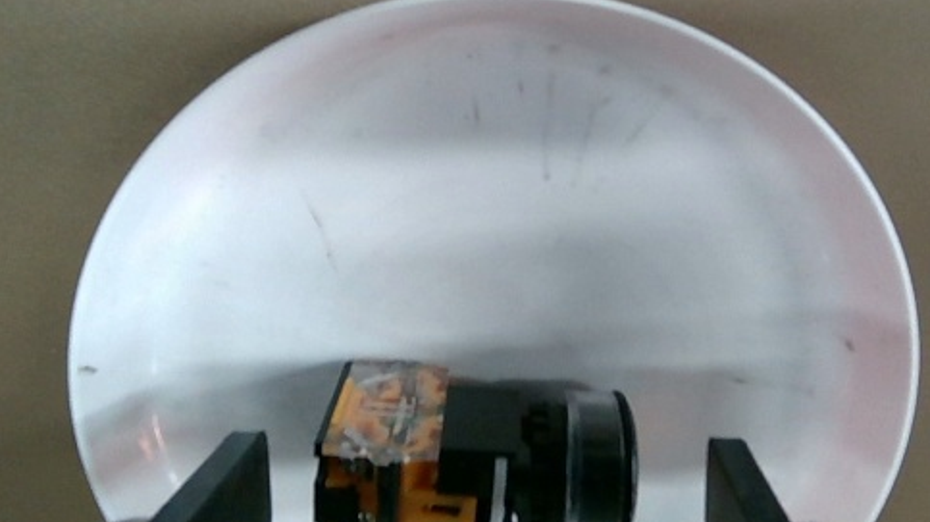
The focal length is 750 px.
> The white plate located at 490,182 — how much sideways and how much up or down to line up? I need it in centimetres. Positive means right and down.
-0.1, -6.0
> fingertips to the white plate located at 490,182, forward component along the gripper's axis only? I need it in centimetres.
1.0
